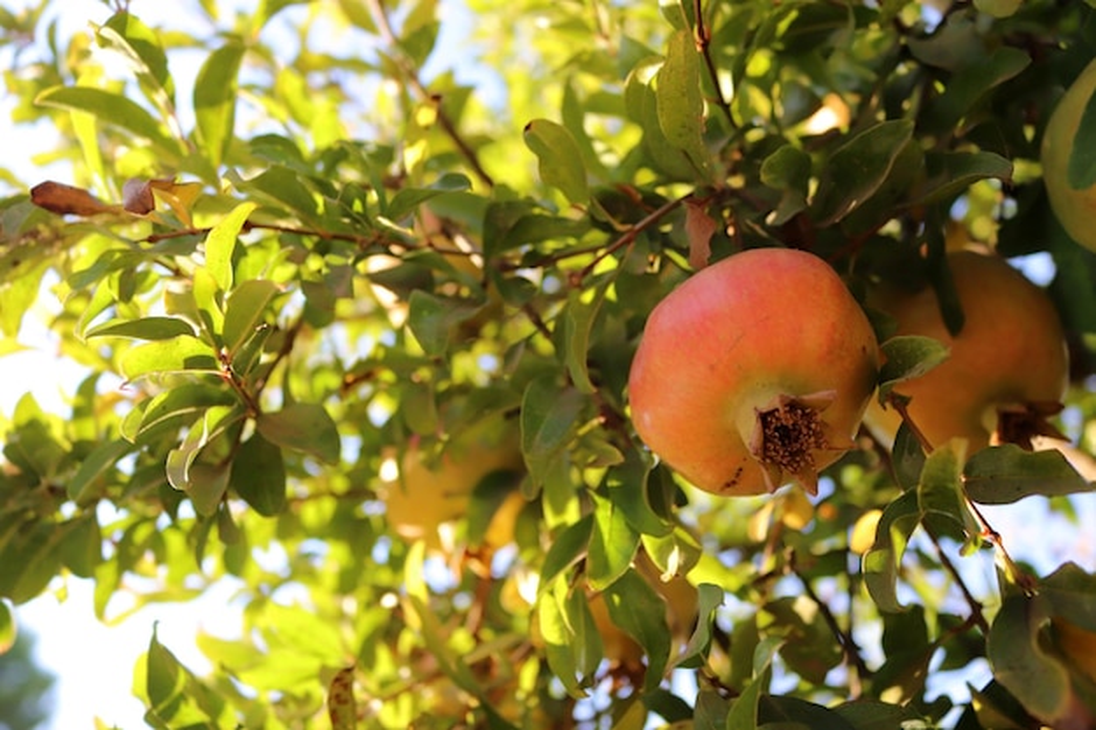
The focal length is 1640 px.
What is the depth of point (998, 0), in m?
0.568
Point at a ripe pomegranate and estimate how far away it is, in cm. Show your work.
Pixel: (753, 373)
Endpoints: (667, 463), (841, 280)
Span in pixels = sqrt((841 - 667)^2 + (463 - 280)^2) = 253 px
Real span: about 8.2 cm
Depth = focal length * real span / span in pixels = 1640 * 8.2 / 253 = 53.2 cm
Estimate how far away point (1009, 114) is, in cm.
68.0
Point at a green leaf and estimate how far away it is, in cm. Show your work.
Pixel: (683, 100)
Endpoints: (674, 34), (701, 177)
Span in pixels = sqrt((701 - 674)^2 + (177 - 34)^2) = 146 px
Real span: about 5.1 cm
Depth = focal length * real span / span in pixels = 1640 * 5.1 / 146 = 57.3 cm
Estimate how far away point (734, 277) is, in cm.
53.8
